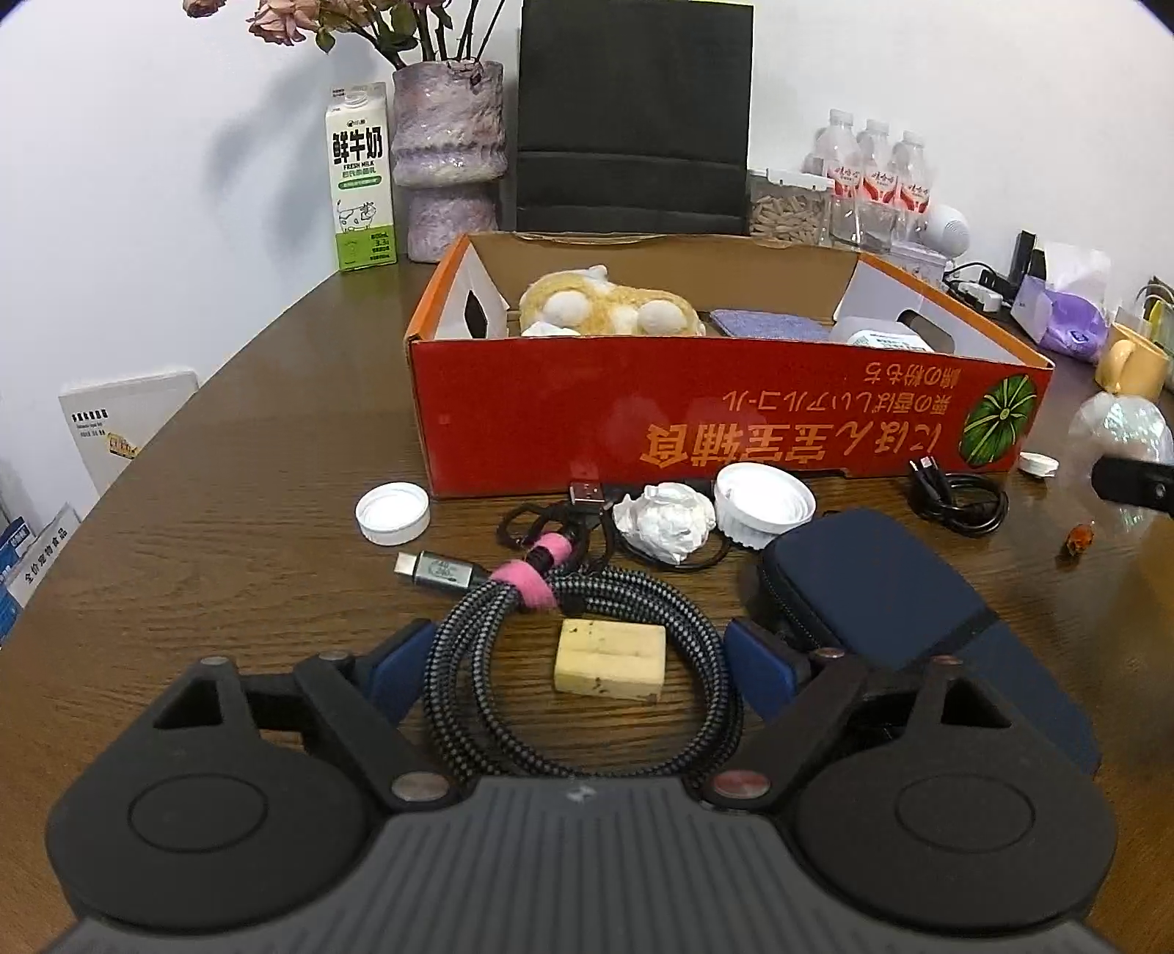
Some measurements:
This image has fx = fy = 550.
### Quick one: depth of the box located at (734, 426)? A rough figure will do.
22 centimetres

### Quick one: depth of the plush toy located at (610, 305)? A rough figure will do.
29 centimetres

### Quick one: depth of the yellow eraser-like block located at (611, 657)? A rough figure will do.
15 centimetres

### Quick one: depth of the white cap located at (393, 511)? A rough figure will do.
21 centimetres

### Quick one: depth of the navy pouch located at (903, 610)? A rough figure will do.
14 centimetres

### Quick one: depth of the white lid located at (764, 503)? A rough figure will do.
20 centimetres

